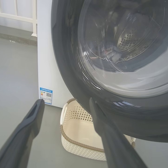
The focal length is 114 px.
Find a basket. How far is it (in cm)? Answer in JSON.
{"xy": [79, 130], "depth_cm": 54.6}
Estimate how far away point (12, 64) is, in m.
0.87
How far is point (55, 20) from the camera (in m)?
0.33
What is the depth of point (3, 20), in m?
1.19
